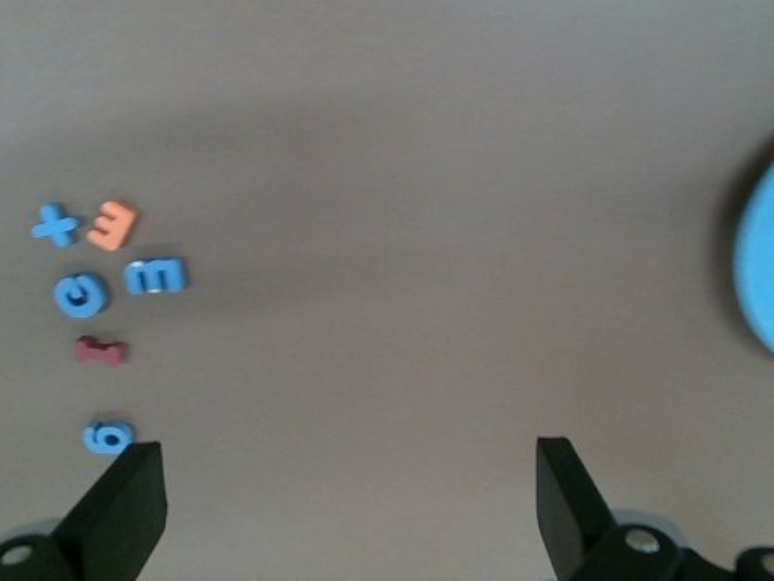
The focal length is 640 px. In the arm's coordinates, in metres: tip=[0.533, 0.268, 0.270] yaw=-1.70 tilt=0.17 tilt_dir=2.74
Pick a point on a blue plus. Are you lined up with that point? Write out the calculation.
Blue plus: at (58, 226)
Spot straight below the gripper: (388, 199)
Offset right in the picture ≈ -0.221 m
Offset up in the picture ≈ -0.015 m
Picture right, in the arm's axes = (cos(yaw), sin(yaw)) = (cos(-1.70), sin(-1.70)) = (-0.129, -0.992)
Picture up, in the arm's axes = (-sin(yaw), cos(yaw)) = (0.992, -0.129)
Move = offset right * picture right + offset up * picture up = -0.221 * (-0.129, -0.992) + (-0.015) * (0.992, -0.129) = (0.014, 0.221) m
Goal = tip + move = (0.533, 0.268) + (0.014, 0.221) = (0.547, 0.489) m
Distance to move = sqrt(0.014^2 + 0.221^2) = 0.221 m
Lined up (within 0.02 m)? 0.221 >= 0.02, so no
